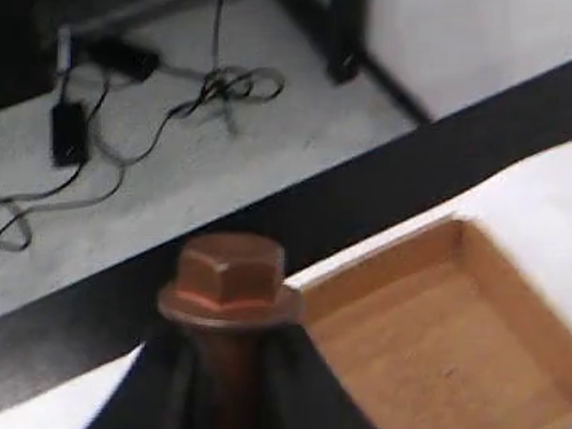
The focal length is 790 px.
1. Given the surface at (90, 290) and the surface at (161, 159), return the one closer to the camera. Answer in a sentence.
The surface at (90, 290) is closest.
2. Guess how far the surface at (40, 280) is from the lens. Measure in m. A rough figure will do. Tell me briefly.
Looks like 1.52 m.
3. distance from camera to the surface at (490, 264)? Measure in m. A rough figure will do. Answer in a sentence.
The camera is 0.61 m from the surface at (490, 264).
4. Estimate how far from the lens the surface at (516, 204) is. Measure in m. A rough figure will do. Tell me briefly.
Looks like 0.70 m.
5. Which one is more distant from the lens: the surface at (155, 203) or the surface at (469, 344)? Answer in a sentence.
The more distant is the surface at (155, 203).
